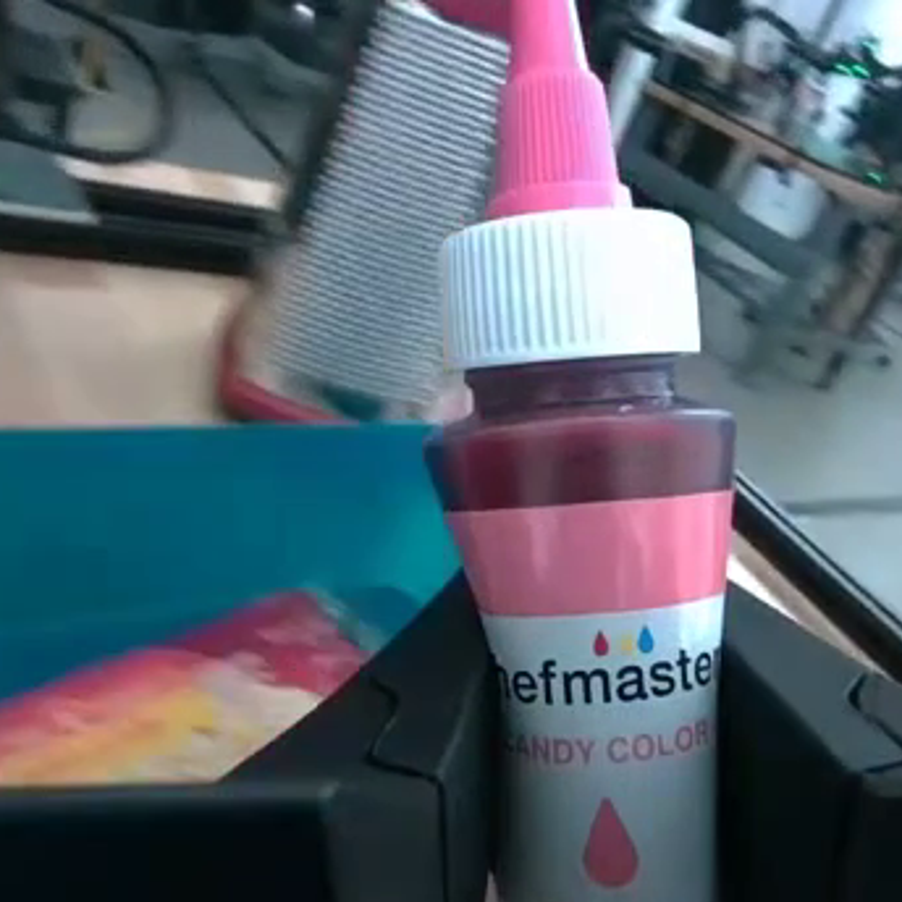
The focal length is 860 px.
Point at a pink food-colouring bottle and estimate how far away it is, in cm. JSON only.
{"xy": [583, 470], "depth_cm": 7.6}
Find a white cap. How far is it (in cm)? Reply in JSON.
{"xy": [570, 279], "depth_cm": 7.8}
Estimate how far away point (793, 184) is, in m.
3.368
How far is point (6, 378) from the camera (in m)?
0.350
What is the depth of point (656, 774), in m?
0.077
